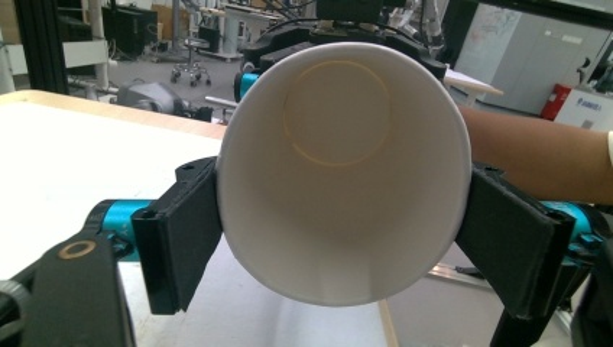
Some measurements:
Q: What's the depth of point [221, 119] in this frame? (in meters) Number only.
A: 2.230
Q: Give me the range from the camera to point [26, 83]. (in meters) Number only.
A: 1.751
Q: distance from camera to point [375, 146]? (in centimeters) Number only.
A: 14.9
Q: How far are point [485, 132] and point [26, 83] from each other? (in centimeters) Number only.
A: 231.6
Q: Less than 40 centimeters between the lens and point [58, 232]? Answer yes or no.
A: Yes
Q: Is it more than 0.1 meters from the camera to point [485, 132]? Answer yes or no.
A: Yes
